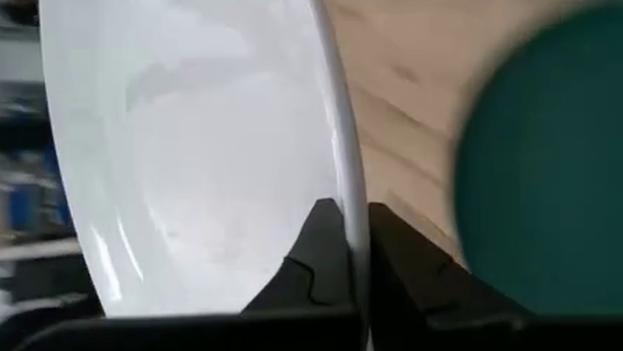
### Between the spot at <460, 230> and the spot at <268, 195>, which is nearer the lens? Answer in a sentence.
The spot at <268, 195> is the nearer one.

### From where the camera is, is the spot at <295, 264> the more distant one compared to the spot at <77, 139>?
Nope

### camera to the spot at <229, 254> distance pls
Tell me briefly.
Close to 17.0cm.

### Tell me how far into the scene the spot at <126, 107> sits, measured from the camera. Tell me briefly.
Close to 20.3cm.

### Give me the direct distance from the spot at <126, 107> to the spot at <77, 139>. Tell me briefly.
About 3.9cm, straight-line.

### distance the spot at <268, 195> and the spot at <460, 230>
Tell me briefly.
29.7cm

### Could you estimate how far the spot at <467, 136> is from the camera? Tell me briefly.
About 38.9cm from the camera.

